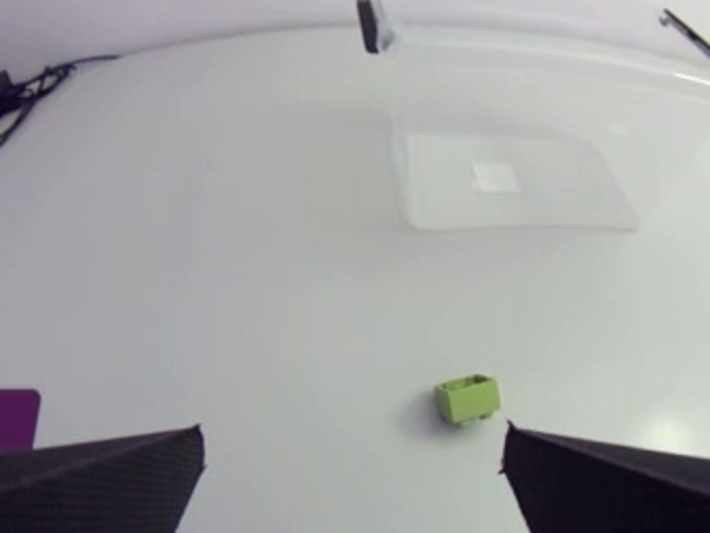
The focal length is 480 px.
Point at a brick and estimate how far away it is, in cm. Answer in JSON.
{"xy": [468, 400], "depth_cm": 27.3}
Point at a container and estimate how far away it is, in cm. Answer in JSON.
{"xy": [518, 182], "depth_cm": 34.6}
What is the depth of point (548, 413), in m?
0.300
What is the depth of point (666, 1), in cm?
54.4
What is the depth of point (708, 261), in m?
0.371
